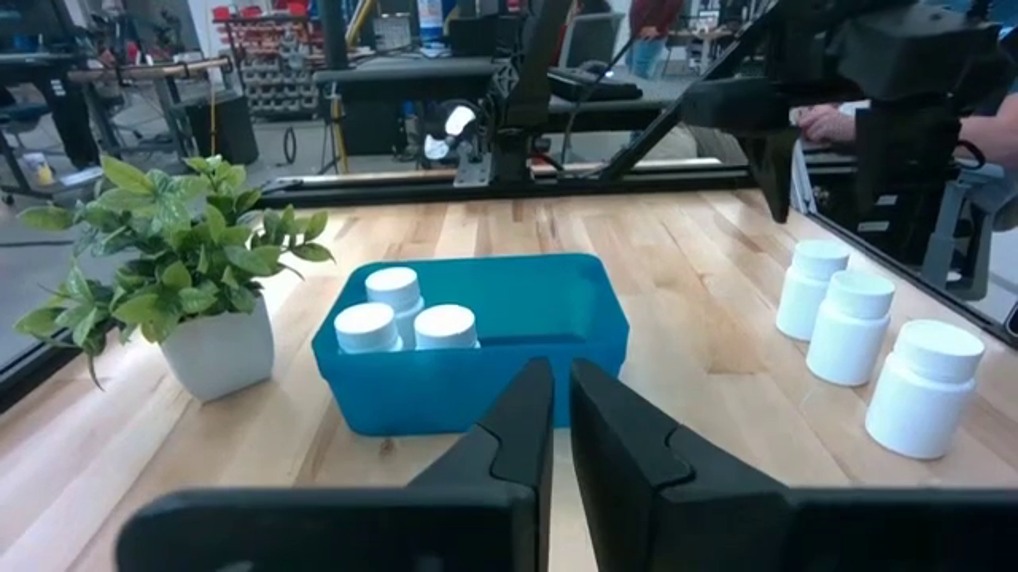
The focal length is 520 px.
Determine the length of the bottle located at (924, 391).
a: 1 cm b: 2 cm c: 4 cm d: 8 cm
d
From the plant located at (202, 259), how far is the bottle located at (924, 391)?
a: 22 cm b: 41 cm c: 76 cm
b
